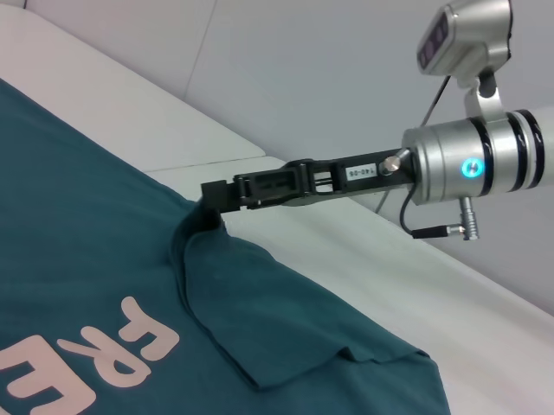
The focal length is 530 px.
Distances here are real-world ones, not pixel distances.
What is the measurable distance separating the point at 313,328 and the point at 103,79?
22.63 inches

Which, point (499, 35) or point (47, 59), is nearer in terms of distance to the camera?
point (499, 35)

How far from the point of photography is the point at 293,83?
807 millimetres

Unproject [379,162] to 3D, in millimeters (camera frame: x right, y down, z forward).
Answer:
(80, -36, 390)

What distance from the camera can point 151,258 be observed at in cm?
40.8

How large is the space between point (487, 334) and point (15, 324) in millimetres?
456

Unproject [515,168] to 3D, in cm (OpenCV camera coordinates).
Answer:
(17.2, -3.0, 37.5)

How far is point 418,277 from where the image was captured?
620 millimetres

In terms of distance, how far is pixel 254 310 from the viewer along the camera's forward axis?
0.399 meters

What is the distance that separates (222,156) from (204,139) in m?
0.054

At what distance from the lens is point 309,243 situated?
57.5cm

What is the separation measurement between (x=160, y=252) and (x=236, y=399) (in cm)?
15.1

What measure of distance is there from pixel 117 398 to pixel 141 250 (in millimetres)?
155

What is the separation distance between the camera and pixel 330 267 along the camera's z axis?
542 millimetres

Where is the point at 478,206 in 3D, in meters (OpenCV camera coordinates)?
(0.280, -0.007, 0.719)

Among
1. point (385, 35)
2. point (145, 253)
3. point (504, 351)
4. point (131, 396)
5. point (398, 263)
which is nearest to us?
point (131, 396)

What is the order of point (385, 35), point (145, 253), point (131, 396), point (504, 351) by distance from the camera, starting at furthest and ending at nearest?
point (385, 35) > point (504, 351) > point (145, 253) > point (131, 396)

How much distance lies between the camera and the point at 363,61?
75.1 centimetres

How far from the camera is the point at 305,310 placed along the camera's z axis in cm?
42.0

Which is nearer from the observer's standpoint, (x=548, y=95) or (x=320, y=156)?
(x=548, y=95)

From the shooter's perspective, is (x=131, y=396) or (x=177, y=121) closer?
(x=131, y=396)

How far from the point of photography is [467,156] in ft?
1.234

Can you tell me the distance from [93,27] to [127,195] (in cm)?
60.1
